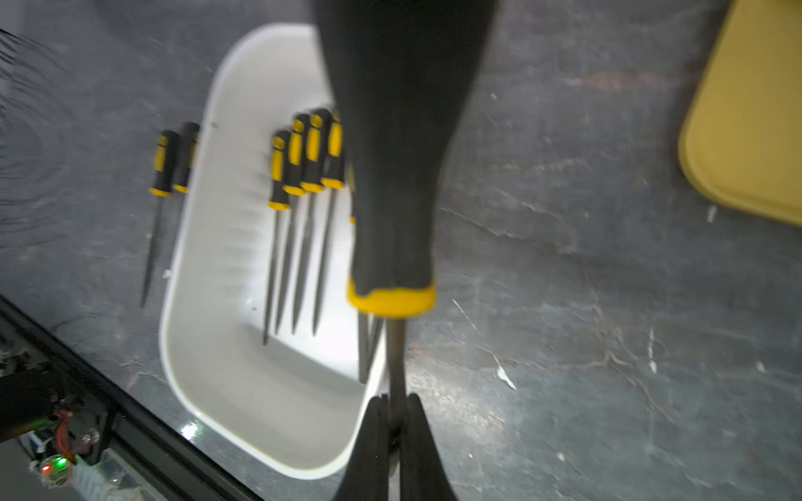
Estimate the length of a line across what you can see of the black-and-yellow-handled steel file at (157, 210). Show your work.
Real size ≈ 17.6 cm
Edges: (143, 306), (169, 130)
Size in pixels = sqrt((169 - 143)^2 + (306 - 130)^2) = 178 px
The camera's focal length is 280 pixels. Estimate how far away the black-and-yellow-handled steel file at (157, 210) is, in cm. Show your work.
Distance from the camera = focal length * real size / size in pixels = 280 * 17.6 / 178 = 27.7 cm
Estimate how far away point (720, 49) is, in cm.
15.3
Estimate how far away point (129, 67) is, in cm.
31.2
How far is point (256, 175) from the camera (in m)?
0.233
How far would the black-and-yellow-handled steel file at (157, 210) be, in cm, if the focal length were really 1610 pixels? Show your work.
Distance from the camera = focal length * real size / size in pixels = 1610 * 17.6 / 178 = 159.2 cm
